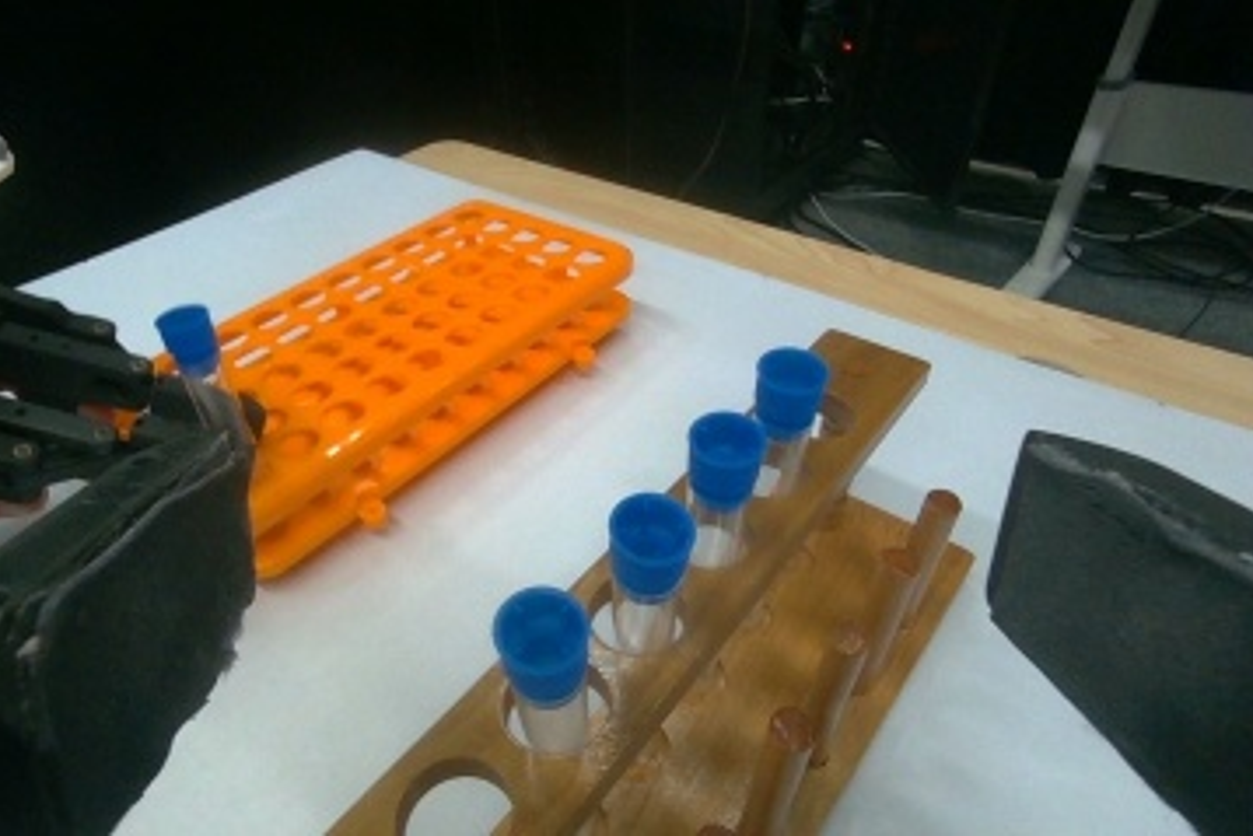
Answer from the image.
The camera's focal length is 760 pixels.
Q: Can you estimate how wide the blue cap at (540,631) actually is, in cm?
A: 1.5 cm
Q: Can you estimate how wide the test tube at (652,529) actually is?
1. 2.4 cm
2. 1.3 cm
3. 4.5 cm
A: 2
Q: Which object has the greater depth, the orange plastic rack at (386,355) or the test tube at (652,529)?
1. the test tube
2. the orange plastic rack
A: 2
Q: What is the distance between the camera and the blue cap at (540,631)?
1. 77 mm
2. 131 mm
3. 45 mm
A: 2
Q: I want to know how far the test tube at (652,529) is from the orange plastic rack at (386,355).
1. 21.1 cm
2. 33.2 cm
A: 1
